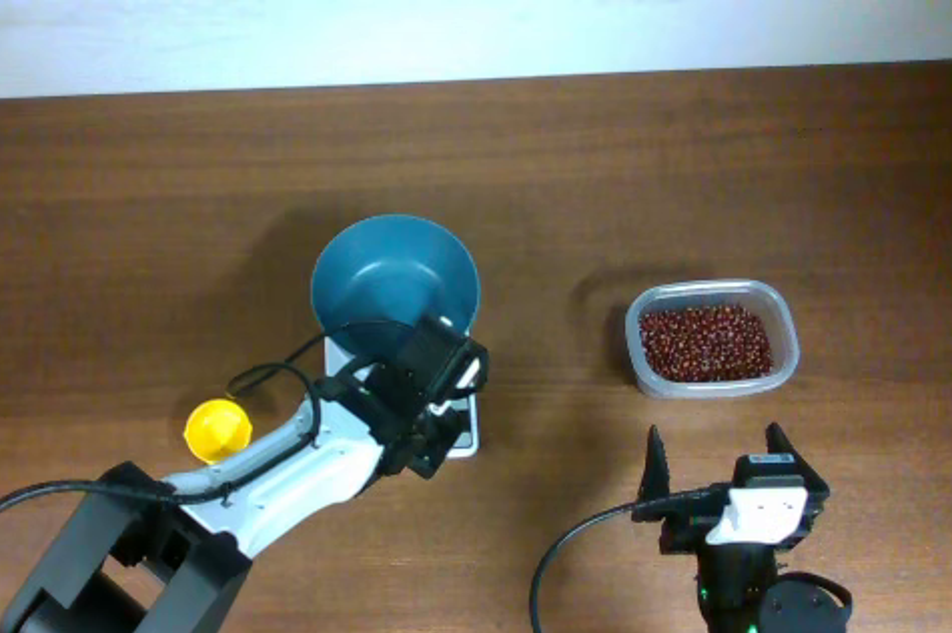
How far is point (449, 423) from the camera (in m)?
0.82
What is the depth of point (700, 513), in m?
0.70
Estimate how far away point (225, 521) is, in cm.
48.9
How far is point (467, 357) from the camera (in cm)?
71.9
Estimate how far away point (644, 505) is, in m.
0.71
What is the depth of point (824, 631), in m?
0.59
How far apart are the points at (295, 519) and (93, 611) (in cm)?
13.6
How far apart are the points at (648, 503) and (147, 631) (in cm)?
41.2
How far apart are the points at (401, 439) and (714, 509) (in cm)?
25.4
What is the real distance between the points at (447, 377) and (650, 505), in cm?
18.6
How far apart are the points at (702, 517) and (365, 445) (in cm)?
27.9
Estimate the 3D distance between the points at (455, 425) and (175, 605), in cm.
40.5
